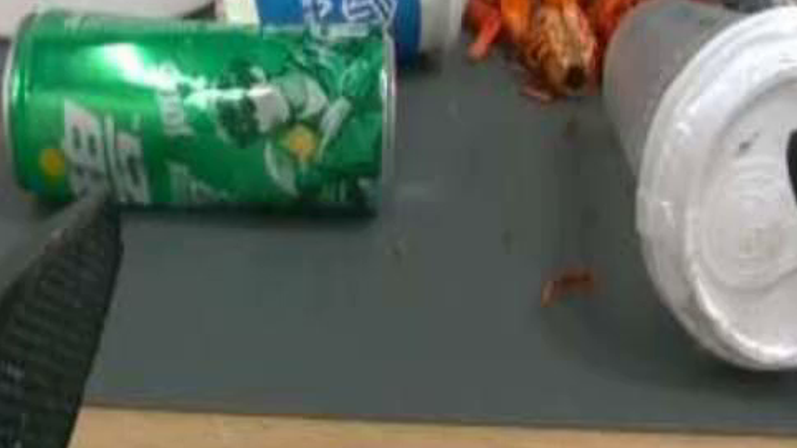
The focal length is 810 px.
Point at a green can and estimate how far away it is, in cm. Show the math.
Location: (176, 114)
Edges: (4, 104), (392, 122)
Apparent size = √((392 - 4)² + (122 - 104)²) = 388 px
Real size ≈ 14.1 cm
Distance from the camera = focal length × real size / apparent size = 810 × 14.1 / 388 = 29.4 cm
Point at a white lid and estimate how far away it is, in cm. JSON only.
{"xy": [726, 238], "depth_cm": 23.8}
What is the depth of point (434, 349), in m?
0.260
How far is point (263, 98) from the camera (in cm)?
29.1
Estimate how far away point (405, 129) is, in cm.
38.0
